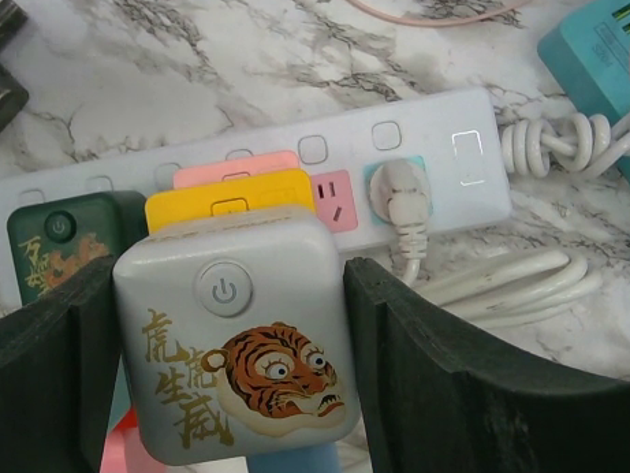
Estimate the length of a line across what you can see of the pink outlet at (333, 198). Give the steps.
Physical span ≈ 3.4 cm
Edges: (329, 172), (340, 232)
Span in the image = √((340 − 329)² + (232 − 172)²) = 61 px
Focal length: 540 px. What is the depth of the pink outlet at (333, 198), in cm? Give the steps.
Distance = focal length × physical span / span in the image = 540 × 3.4 / 61 = 30.1 cm
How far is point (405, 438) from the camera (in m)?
0.095
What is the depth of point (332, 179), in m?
0.300
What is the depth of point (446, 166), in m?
0.295
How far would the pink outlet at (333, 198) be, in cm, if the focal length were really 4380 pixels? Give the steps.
Distance = focal length × physical span / span in the image = 4380 × 3.4 / 61 = 244.1 cm
